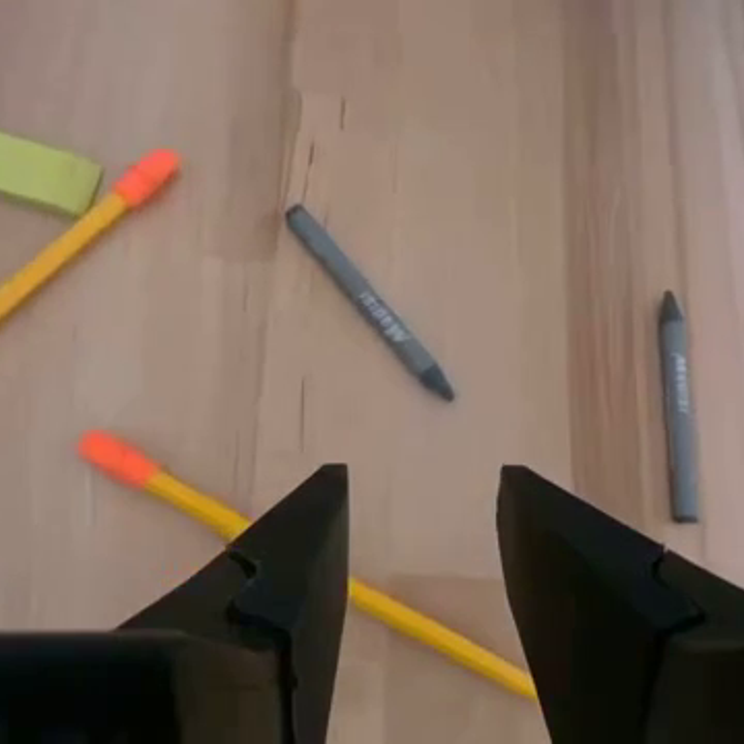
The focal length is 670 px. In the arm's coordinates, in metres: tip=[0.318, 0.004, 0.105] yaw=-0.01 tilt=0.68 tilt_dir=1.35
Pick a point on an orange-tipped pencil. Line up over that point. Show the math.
Orange-tipped pencil: pixel (205, 509)
Where the gripper would land: (340, 538)
Offset right in the picture ≈ -0.043 m
Offset up in the picture ≈ 0.008 m
Picture right, in the arm's axes = (cos(yaw), sin(yaw)) = (cos(-0.01), sin(-0.01)) = (1.000, -0.010)
Picture up, in the arm's axes = (-sin(yaw), cos(yaw)) = (0.010, 1.000)
Move = offset right × picture right + offset up × picture up = -0.043 × (1.000, -0.010) + 0.008 × (0.010, 1.000) = (-0.043, 0.008) m
Target = tip + move = (0.318, 0.004) + (-0.043, 0.008) = (0.275, 0.012) m
Length of the move = √((-0.043)² + 0.008²) = 0.044 m
Already lined up (within 0.02 m)? 0.044 ≥ 0.02, so no
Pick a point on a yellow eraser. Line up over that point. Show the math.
Yellow eraser: pixel (17, 168)
Where the gripper would land: (340, 538)
Offset right in the picture ≈ -0.112 m
Offset up in the picture ≈ 0.118 m
Picture right, in the arm's axes = (cos(yaw), sin(yaw)) = (cos(-0.01), sin(-0.01)) = (1.000, -0.010)
Picture up, in the arm's axes = (-sin(yaw), cos(yaw)) = (0.010, 1.000)
Move = offset right × picture right + offset up × picture up = -0.112 × (1.000, -0.010) + 0.118 × (0.010, 1.000) = (-0.111, 0.119) m
Target = tip + move = (0.318, 0.004) + (-0.111, 0.119) = (0.207, 0.123) m
Length of the move = √((-0.111)² + 0.119²) = 0.163 m
Already lined up (within 0.02 m)? 0.163 ≥ 0.02, so no
